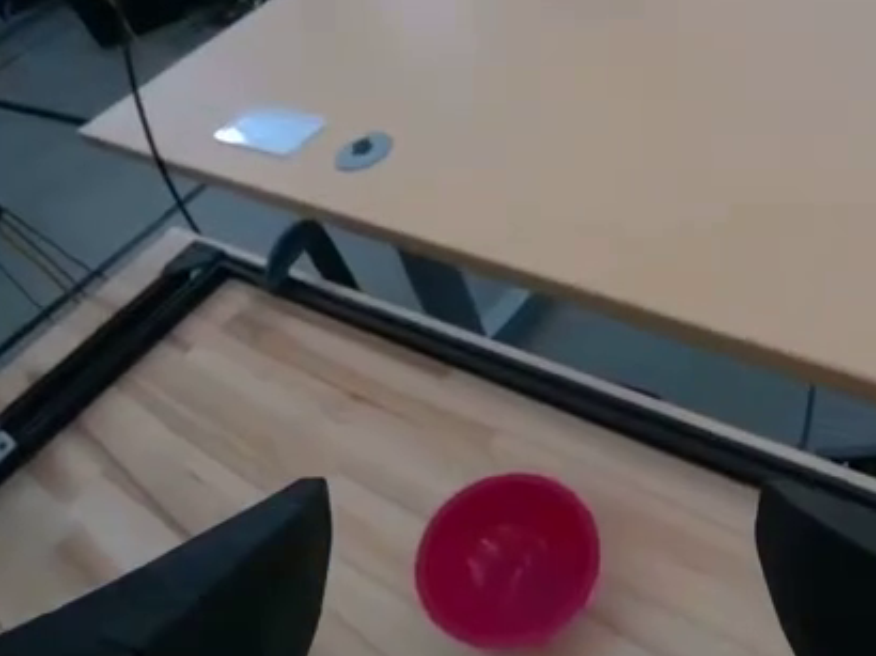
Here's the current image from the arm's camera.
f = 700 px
### Before I pick it up, is the pink bowl at (507, 558) wider than 0.082 m?
Yep.

### depth of the pink bowl at (507, 558)
0.466 m.

